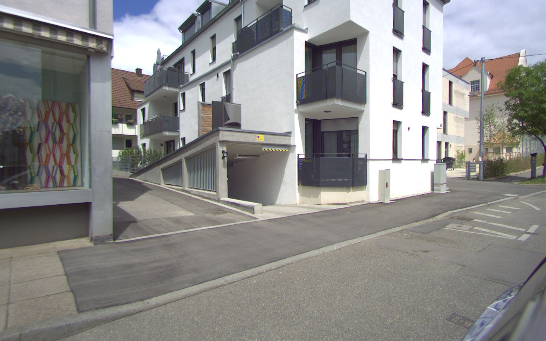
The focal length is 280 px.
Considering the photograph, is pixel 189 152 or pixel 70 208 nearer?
pixel 70 208

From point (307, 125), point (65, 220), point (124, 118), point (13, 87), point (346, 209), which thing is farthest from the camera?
point (124, 118)

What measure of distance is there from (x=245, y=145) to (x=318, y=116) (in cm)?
332

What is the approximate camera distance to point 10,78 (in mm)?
4984

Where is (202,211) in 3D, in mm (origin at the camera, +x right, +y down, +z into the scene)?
(-1837, 1169, 7790)

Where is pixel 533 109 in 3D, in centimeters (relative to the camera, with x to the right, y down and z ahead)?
(1676, -350, 1789)

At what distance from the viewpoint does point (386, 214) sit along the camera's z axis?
8.25 metres

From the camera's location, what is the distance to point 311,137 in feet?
41.0

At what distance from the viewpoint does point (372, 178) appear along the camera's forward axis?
34.9ft

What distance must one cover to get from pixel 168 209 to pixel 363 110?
25.2 ft

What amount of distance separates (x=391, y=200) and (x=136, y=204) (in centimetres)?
886

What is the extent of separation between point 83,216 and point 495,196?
1462cm

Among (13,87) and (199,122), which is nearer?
(13,87)

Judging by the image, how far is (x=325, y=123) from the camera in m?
11.6

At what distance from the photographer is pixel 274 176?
11.9m

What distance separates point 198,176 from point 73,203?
600 centimetres

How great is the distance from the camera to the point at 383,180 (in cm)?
1086

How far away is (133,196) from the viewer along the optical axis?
9.72 meters

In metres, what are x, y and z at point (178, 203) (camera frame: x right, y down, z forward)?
(-2.80, 1.09, 8.70)

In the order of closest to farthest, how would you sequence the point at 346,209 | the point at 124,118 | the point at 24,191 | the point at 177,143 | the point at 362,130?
1. the point at 24,191
2. the point at 346,209
3. the point at 362,130
4. the point at 177,143
5. the point at 124,118

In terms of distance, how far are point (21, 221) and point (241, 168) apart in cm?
978

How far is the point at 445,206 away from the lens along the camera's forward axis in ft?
30.9
